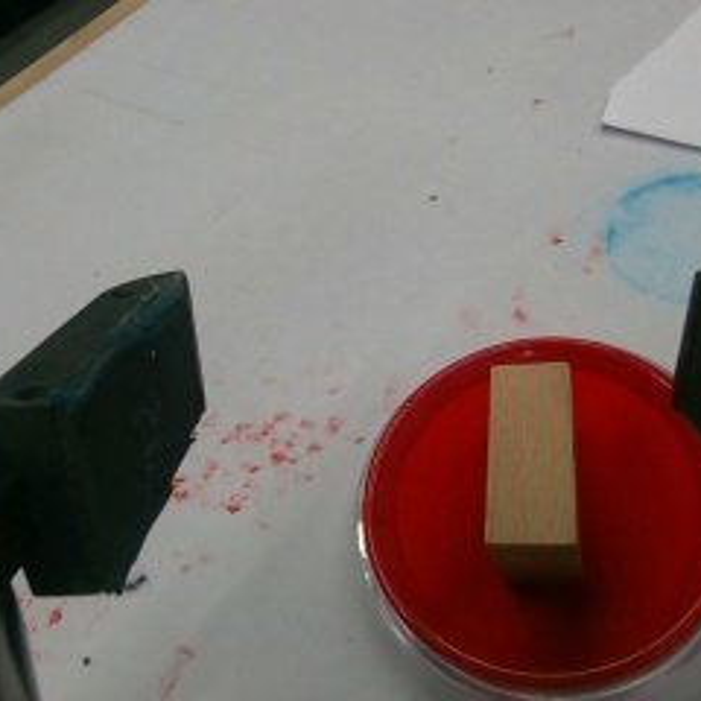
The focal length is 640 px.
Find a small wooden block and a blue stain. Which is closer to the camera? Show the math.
Small wooden block: at (533, 474), depth ≈ 10.9 cm
Blue stain: at (687, 226), depth ≈ 17.9 cm
Depths: 10.9 < 17.9
Closer to the camera: small wooden block
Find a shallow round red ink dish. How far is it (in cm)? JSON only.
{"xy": [576, 641], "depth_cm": 11.3}
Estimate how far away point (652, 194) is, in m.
0.189
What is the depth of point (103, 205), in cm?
27.5
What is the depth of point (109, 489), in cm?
7.4
